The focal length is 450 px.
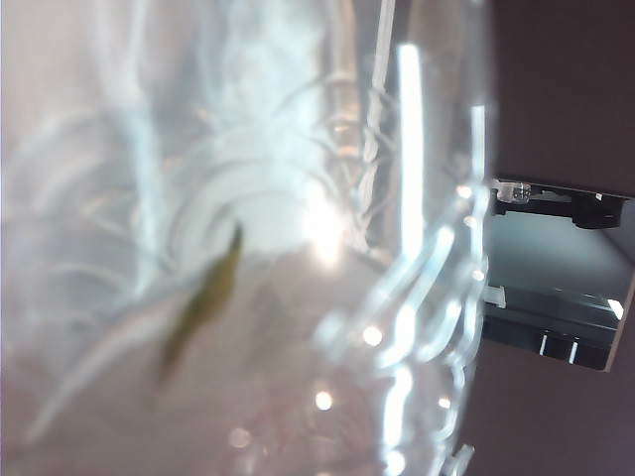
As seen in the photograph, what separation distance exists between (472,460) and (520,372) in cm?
14.7

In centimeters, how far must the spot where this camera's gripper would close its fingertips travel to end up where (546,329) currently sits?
53.2

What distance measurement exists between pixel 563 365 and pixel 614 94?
309 millimetres

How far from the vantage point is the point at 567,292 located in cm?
52.7

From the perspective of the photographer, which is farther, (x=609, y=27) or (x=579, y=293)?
(x=579, y=293)

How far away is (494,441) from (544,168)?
356 millimetres

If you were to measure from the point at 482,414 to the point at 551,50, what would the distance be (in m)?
0.448

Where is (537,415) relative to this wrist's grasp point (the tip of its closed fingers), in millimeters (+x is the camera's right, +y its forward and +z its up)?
(274, 467, -184)

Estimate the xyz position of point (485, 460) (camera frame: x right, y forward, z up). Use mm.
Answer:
(215, 602, -297)

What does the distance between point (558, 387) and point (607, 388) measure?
52 mm

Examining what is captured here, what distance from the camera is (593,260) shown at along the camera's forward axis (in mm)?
508

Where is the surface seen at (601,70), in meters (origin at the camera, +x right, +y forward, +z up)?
(0.289, 0.469, 0.172)

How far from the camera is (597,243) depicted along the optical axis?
0.503 m

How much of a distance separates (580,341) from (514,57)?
13.13 inches

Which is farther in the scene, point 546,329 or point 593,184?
point 546,329

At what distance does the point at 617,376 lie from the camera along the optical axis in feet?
1.672

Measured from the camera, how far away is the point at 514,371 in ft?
1.858

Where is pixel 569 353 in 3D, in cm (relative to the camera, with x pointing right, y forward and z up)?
(28.9, 53.4, -13.8)

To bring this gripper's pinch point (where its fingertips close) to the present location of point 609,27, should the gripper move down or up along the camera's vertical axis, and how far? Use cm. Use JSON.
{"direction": "up", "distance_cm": 25.1}

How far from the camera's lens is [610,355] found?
0.511 metres

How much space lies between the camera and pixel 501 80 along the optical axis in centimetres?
51.3

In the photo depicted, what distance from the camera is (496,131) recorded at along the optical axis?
523mm

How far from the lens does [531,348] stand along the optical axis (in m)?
0.554
